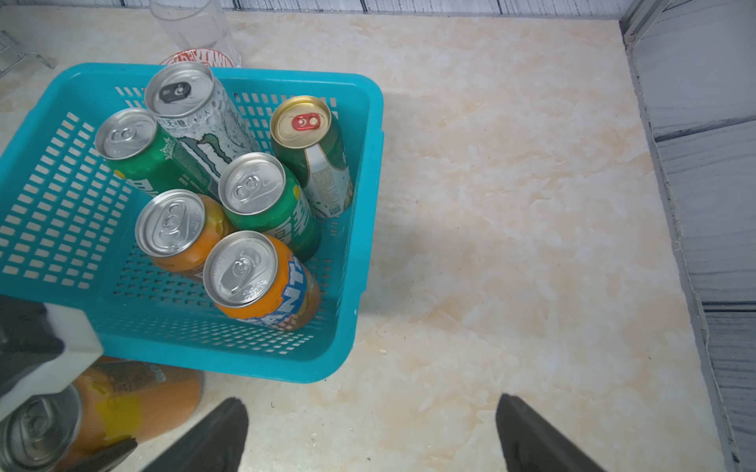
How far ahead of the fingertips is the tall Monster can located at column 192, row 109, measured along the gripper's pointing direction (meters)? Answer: 0.152
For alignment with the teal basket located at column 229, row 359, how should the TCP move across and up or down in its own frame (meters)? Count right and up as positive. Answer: [-0.099, -0.056]
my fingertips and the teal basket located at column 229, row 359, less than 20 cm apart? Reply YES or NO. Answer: YES
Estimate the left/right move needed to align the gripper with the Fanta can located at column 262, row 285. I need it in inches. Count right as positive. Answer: -3.1
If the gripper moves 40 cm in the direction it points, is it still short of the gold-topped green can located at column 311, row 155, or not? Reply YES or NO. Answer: NO
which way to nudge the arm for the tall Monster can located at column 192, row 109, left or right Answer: left
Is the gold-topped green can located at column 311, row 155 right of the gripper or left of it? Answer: left
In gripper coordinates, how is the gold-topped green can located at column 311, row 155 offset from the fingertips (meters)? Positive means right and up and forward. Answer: [-0.055, 0.054, 0.172]
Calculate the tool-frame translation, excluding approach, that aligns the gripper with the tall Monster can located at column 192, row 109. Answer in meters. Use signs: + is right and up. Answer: [-0.134, 0.087]
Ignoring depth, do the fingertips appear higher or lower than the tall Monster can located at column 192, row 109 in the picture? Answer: lower
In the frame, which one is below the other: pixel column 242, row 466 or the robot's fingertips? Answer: pixel column 242, row 466
